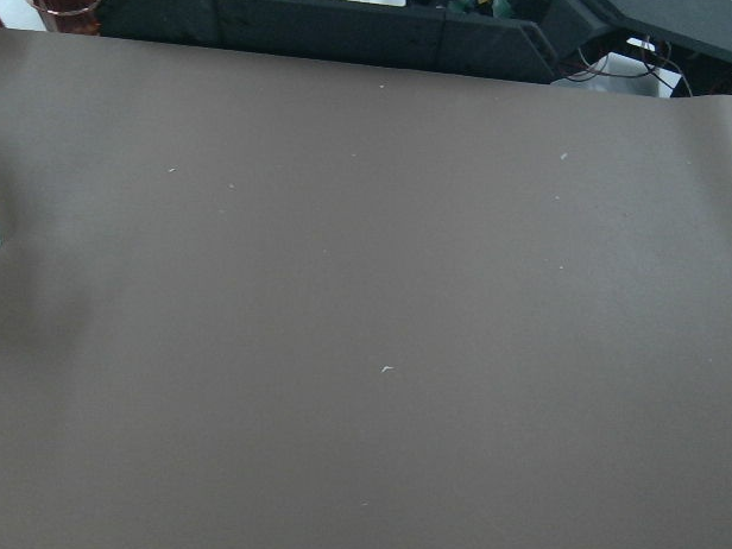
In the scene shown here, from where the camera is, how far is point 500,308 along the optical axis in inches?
15.15

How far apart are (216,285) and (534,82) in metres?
0.325

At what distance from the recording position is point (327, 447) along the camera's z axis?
0.335 m

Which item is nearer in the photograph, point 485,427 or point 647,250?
point 485,427

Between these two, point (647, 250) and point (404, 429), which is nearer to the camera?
point (404, 429)

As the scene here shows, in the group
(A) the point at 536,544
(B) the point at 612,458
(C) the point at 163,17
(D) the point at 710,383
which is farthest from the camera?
(C) the point at 163,17

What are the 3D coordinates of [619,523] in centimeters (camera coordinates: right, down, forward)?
(15.3, 15.0, 32.9)

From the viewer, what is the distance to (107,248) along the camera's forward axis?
0.381 meters

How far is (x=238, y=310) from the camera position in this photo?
369mm

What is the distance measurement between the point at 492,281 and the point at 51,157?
0.335 meters

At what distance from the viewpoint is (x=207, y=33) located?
0.458 metres

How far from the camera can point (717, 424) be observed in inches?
14.18

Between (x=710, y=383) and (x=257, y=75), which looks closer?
(x=710, y=383)

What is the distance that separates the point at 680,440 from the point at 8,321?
0.439 metres

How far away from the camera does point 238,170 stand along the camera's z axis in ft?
1.370

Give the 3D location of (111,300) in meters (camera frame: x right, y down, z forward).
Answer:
(-0.168, 0.017, 0.366)

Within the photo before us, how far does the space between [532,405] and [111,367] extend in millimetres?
269

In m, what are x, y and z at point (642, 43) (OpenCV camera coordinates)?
(0.259, -0.217, 0.517)

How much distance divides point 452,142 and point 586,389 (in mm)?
214

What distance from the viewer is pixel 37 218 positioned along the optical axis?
388mm

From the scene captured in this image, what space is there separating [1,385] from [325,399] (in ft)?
0.645

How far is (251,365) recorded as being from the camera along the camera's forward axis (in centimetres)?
35.3

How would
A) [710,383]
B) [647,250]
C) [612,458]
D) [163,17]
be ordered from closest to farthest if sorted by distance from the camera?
1. [612,458]
2. [710,383]
3. [647,250]
4. [163,17]
